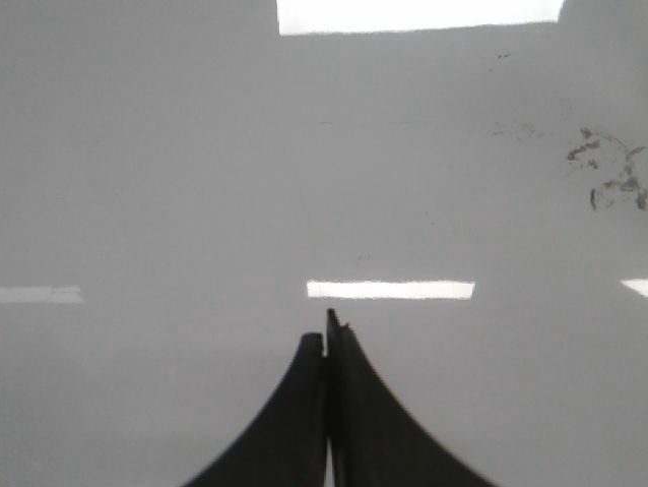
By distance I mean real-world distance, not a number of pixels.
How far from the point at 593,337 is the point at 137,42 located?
374mm

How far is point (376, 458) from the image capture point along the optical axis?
0.068m

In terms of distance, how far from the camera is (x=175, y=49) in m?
0.366

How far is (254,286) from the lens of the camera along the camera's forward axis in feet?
1.110

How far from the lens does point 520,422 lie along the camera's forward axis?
31.7 cm

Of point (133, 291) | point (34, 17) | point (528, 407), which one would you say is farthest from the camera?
point (34, 17)

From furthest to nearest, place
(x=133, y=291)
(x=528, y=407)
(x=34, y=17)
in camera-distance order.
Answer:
(x=34, y=17) > (x=133, y=291) > (x=528, y=407)

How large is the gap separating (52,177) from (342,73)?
0.221m

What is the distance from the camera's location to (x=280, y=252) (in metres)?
0.340

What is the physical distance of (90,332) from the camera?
342mm

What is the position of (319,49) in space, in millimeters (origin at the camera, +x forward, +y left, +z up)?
(359, 3, 140)

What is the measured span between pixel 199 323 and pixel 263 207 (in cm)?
8.9

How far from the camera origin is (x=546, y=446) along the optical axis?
1.032 feet

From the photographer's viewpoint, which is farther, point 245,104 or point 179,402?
point 245,104

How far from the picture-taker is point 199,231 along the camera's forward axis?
1.135 feet

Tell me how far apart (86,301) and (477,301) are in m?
0.263

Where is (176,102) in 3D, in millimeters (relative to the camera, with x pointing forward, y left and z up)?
(360, 107, 102)

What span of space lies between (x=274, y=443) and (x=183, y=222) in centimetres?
29.4

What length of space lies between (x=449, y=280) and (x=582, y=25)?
0.664ft

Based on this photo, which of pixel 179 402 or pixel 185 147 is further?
pixel 185 147

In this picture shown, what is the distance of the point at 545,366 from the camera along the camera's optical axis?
1.053 feet

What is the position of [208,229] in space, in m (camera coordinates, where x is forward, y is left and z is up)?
(0.346, 0.080, 0.010)
